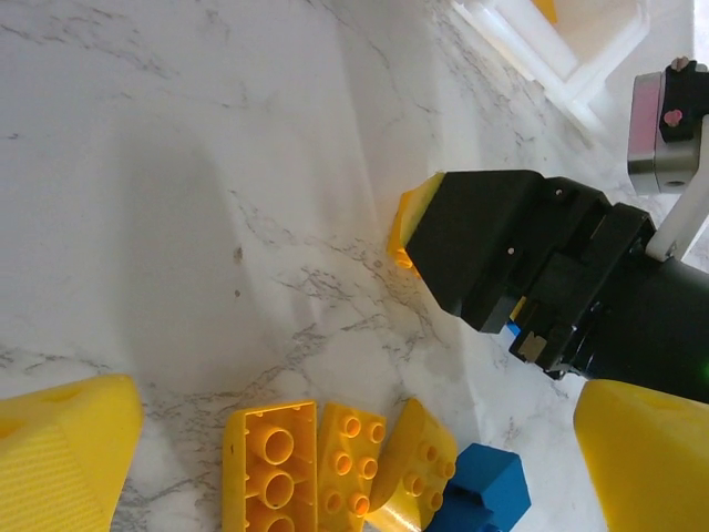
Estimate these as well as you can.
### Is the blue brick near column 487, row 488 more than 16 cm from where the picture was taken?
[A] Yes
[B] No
A

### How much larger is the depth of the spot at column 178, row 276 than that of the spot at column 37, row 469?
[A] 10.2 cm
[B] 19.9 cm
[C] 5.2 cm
A

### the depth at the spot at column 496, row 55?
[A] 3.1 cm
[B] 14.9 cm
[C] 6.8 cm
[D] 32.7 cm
D

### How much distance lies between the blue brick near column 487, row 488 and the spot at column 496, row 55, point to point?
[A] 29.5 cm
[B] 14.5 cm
A

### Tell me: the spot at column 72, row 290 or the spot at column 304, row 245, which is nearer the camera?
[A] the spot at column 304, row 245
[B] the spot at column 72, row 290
B

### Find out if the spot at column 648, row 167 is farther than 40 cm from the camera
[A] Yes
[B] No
B

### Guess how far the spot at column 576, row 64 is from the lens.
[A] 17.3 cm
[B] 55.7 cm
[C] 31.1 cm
C

